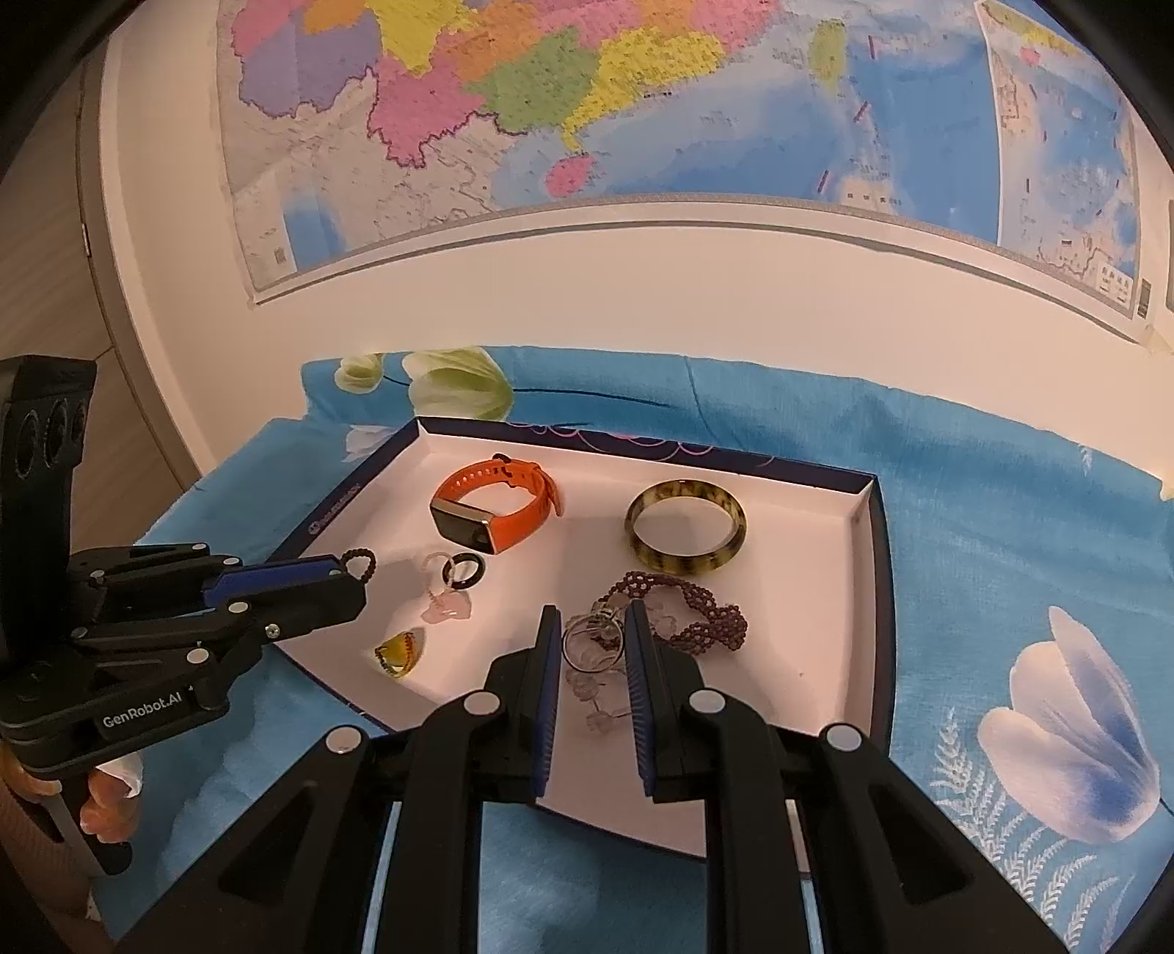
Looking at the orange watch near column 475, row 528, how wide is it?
67 mm
